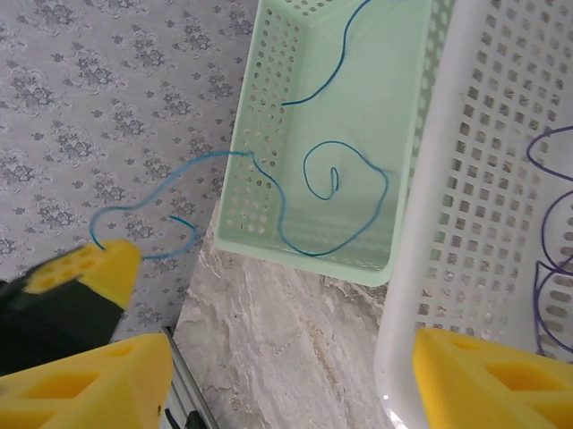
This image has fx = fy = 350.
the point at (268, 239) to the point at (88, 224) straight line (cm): 32.7
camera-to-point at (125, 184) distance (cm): 59.0
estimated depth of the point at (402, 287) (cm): 19.1
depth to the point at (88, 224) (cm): 57.6
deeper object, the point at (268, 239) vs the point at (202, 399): point at (202, 399)
